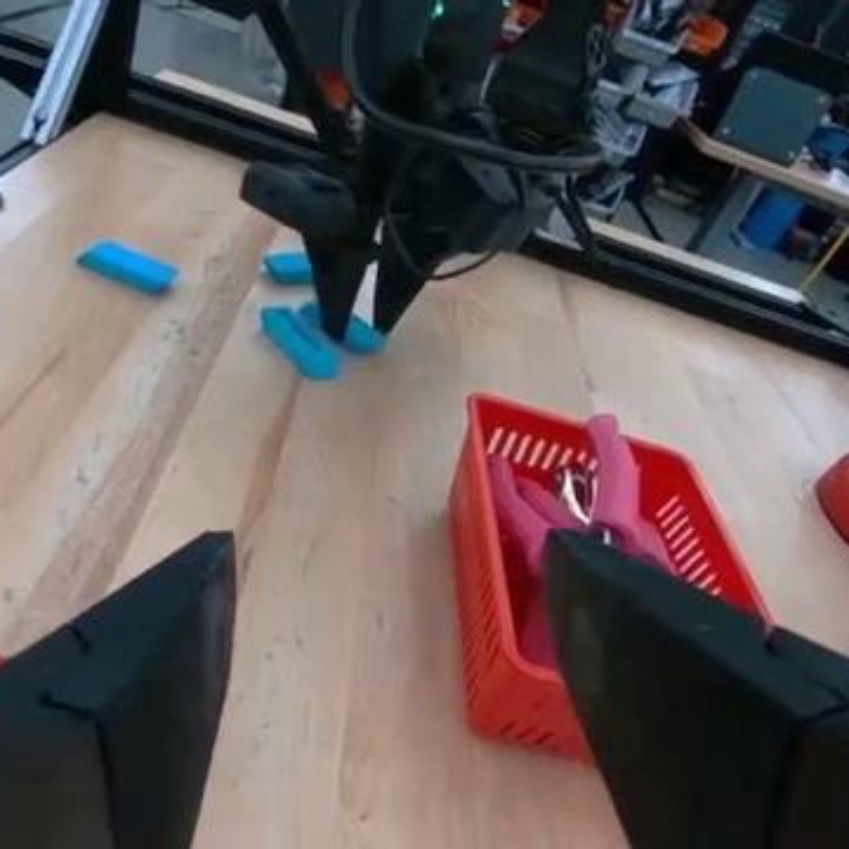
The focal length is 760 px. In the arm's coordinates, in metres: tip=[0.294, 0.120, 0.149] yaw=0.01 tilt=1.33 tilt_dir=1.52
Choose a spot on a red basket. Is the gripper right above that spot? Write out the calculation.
Red basket: pixel (517, 703)
Going straight down, the gripper lands: below the picture
Offset right in the picture ~ 0.087 m
Offset up in the picture ~ 0.072 m
Picture right, in the arm's axes = (cos(yaw), sin(yaw)) = (cos(0.01), sin(0.01)) = (1.000, 0.010)
Picture up, in the arm's axes = (-sin(yaw), cos(yaw)) = (-0.010, 1.000)
Move = offset right * picture right + offset up * picture up = 0.087 * (1.000, 0.010) + 0.072 * (-0.010, 1.000) = (0.086, 0.073) m
Goal = tip + move = (0.294, 0.120) + (0.086, 0.073) = (0.380, 0.193) m
Length of the move = sqrt(0.086**2 + 0.073**2) = 0.113 m
Lined up (within 0.02 m)? 0.113 >= 0.02, so no
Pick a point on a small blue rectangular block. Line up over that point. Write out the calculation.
Small blue rectangular block: pixel (288, 274)
Going straight down, the gripper lands: below the picture
Offset right in the picture ~ 0.003 m
Offset up in the picture ~ 0.389 m
Picture right, in the arm's axes = (cos(yaw), sin(yaw)) = (cos(0.01), sin(0.01)) = (1.000, 0.010)
Picture up, in the arm's axes = (-sin(yaw), cos(yaw)) = (-0.010, 1.000)
Move = offset right * picture right + offset up * picture up = 0.003 * (1.000, 0.010) + 0.389 * (-0.010, 1.000) = (-0.001, 0.389) m
Goal = tip + move = (0.294, 0.120) + (-0.001, 0.389) = (0.293, 0.509) m
Length of the move = sqrt((-0.001)**2 + 0.389**2) = 0.389 m
Lined up to begin with (within 0.02 m)? 0.389 >= 0.02, so no
